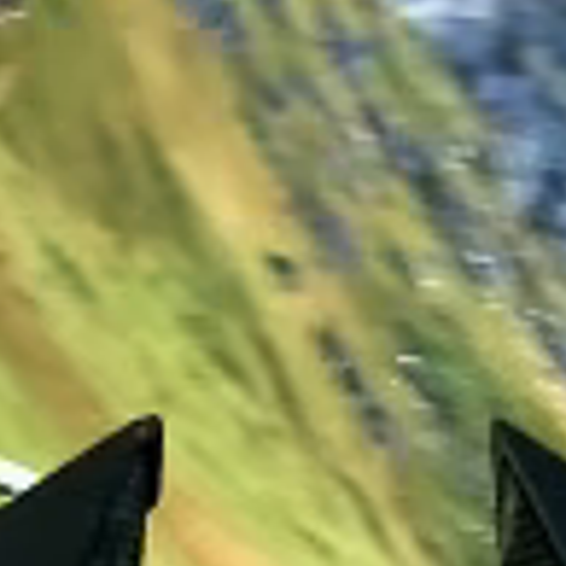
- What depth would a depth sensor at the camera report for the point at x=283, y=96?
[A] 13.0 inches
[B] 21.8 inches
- B
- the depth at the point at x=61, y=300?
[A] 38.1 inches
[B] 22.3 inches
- B
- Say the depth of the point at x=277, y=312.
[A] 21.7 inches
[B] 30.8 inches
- A
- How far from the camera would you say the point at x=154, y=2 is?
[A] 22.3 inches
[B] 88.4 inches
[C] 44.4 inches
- A
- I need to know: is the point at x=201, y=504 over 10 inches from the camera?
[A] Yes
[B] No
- A
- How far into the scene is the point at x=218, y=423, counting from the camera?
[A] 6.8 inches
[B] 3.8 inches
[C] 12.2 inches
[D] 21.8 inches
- D
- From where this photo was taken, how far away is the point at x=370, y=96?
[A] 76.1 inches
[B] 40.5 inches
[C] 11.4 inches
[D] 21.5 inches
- D
